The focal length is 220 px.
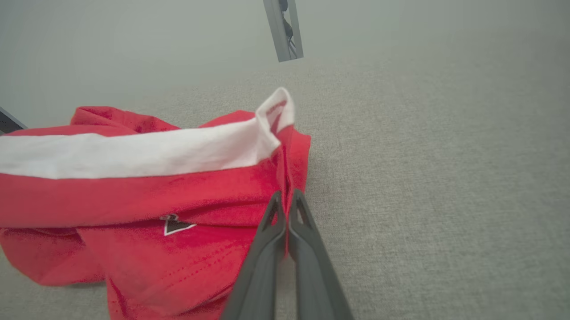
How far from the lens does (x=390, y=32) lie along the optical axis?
54.0 centimetres

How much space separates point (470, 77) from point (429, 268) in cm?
20.0

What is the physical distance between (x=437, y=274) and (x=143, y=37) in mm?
753

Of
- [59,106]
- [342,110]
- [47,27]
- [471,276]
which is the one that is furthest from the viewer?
[59,106]

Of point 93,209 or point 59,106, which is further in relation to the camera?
point 59,106

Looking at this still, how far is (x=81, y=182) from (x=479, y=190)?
24.1 centimetres

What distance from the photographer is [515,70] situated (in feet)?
0.659

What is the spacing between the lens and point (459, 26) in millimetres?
513

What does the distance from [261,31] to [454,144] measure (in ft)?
1.816

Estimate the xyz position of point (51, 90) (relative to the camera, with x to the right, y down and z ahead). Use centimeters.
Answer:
(-74.0, -27.7, 66.0)

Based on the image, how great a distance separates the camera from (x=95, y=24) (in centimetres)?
52.4

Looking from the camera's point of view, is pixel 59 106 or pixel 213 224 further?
pixel 59 106

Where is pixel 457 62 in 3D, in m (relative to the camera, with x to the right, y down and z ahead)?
(0.184, -0.124, 0.227)

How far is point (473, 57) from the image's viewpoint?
0.229 meters

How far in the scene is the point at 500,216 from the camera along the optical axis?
123 mm

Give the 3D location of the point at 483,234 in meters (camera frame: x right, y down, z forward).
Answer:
(0.112, 0.032, 0.119)

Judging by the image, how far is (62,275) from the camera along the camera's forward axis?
0.447ft

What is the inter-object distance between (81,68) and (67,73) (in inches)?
2.19

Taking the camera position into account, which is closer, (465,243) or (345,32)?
(465,243)

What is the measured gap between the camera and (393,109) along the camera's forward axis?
194 mm

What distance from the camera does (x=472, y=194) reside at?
13.4cm

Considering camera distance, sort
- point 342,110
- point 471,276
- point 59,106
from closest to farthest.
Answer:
point 471,276, point 342,110, point 59,106

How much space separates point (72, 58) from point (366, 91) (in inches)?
31.94
